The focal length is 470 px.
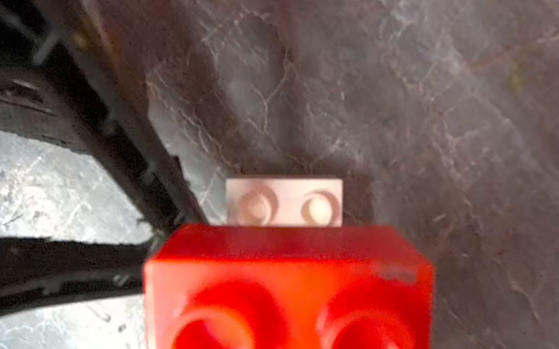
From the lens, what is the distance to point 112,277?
0.09m

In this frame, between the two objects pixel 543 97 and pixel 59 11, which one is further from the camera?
pixel 543 97

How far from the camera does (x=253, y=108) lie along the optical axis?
0.488ft

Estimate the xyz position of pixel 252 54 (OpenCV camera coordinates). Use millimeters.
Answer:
(-9, -34, 149)

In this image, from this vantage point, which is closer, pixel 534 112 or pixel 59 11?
pixel 59 11

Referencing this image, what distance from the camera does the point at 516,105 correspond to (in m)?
0.15

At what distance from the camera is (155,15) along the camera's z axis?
5.87 inches

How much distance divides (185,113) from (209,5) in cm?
3.2

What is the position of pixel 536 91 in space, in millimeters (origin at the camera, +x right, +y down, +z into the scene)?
(79, -23, 149)

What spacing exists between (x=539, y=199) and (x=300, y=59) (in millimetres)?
85

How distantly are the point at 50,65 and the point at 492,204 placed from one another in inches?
5.21

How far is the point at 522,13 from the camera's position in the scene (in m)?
0.15

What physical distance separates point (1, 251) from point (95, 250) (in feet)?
0.05

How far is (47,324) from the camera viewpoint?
14.8 centimetres

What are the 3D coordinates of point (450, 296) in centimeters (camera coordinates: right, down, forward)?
(5.4, 3.7, 14.8)

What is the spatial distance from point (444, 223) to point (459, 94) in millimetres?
38

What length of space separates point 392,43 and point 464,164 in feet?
0.14

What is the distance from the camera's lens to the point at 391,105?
0.15 meters

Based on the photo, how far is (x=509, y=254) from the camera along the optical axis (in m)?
0.15

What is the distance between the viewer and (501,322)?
0.15m
